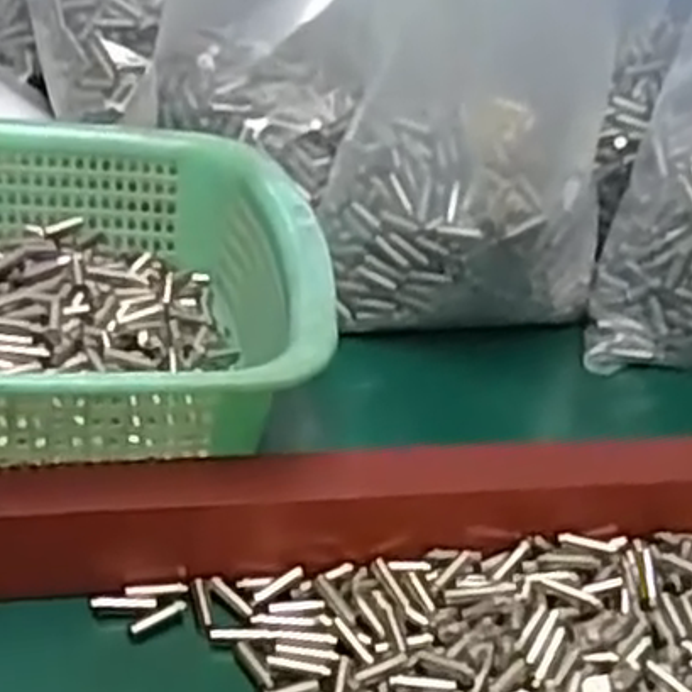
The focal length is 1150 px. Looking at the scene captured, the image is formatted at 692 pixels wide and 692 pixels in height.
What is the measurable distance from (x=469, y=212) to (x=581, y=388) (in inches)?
4.65

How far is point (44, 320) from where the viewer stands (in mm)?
456

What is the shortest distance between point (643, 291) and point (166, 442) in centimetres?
26.1

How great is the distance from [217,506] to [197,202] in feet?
0.683

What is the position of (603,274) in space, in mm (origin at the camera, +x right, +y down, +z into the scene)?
(126, -34, 574)

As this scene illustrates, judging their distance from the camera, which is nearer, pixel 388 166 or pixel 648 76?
pixel 388 166

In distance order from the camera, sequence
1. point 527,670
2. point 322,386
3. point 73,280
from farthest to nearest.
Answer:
point 322,386 > point 73,280 > point 527,670

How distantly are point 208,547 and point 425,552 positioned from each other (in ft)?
0.259

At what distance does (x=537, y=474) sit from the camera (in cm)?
41.0

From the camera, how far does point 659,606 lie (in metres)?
0.406

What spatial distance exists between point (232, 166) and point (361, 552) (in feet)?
0.694

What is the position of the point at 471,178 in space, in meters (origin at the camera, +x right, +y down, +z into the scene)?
(0.055, -0.073, 0.516)

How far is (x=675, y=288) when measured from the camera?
1.758ft

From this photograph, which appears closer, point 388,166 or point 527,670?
point 527,670

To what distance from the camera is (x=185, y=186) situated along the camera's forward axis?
548mm

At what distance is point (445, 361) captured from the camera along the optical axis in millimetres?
566

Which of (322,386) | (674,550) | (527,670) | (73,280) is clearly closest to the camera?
(527,670)

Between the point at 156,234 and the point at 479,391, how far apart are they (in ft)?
0.574

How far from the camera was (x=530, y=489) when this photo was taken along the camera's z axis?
1.337ft

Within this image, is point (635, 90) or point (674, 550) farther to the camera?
point (635, 90)

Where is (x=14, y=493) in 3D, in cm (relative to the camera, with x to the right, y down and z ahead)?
(-10.9, 4.9, 37.6)

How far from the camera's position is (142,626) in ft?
1.238

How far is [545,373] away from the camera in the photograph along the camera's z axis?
0.570 metres
